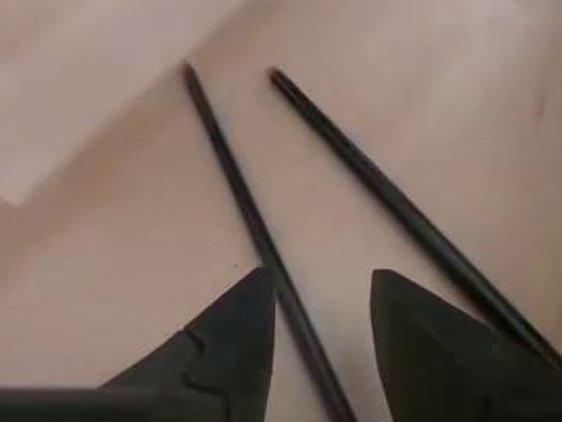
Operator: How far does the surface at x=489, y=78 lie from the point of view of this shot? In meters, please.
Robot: approx. 0.175 meters
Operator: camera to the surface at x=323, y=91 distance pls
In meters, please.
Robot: approx. 0.166 meters
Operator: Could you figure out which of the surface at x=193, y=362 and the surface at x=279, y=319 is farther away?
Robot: the surface at x=279, y=319
